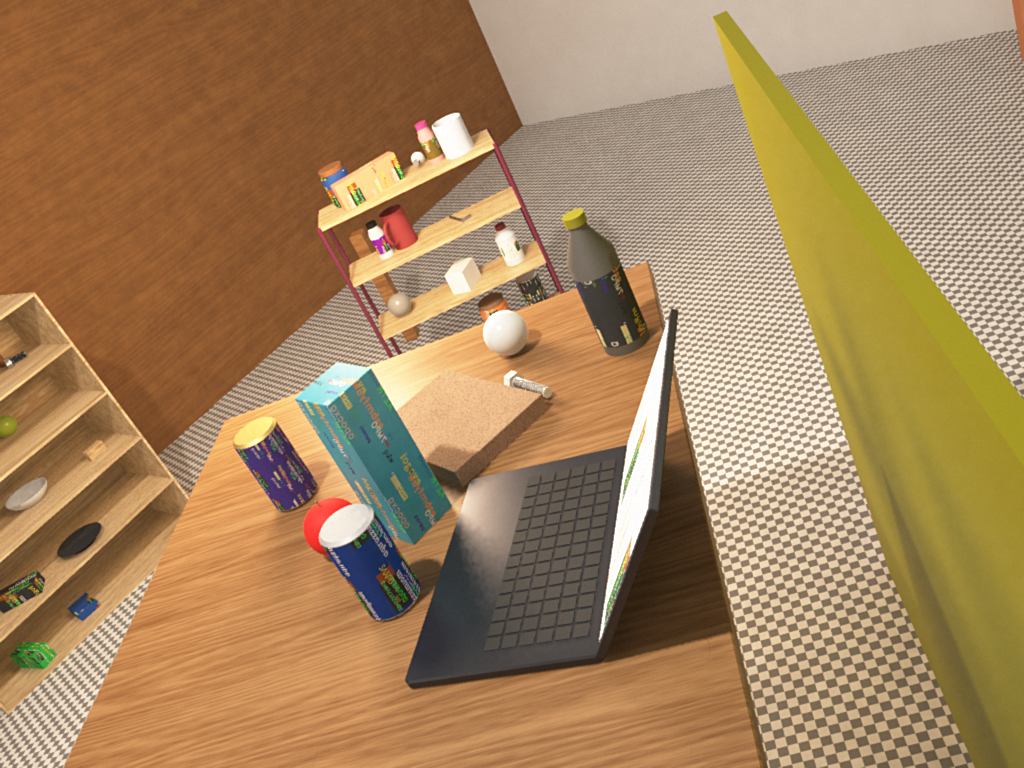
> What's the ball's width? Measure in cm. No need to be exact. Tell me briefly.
Looks like 6 centimetres.
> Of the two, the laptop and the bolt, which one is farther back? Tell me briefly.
Farther: the bolt
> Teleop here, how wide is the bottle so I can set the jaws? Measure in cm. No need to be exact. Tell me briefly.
7 centimetres
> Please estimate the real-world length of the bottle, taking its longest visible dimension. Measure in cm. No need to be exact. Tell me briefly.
Roughly 21 centimetres at its longest.
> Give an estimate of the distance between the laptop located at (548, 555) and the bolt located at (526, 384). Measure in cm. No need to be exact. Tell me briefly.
approx 35 centimetres
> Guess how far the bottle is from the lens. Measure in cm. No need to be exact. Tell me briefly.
I'd say 132 centimetres.
